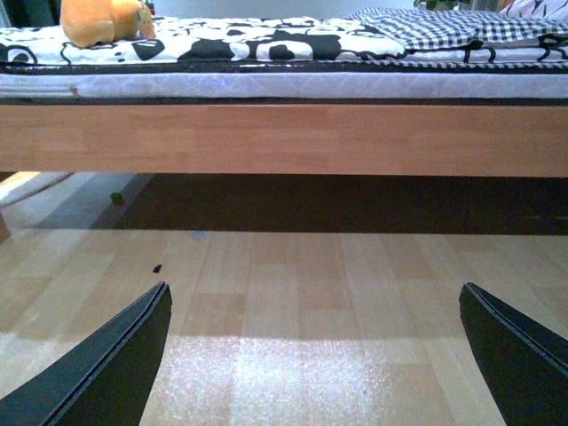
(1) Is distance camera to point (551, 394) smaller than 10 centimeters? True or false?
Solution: true
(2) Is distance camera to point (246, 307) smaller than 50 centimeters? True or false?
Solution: false
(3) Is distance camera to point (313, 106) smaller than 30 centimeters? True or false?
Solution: false
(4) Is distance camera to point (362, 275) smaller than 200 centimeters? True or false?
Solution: true
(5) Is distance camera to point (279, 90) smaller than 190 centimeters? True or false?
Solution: true
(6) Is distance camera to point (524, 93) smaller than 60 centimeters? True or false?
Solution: false
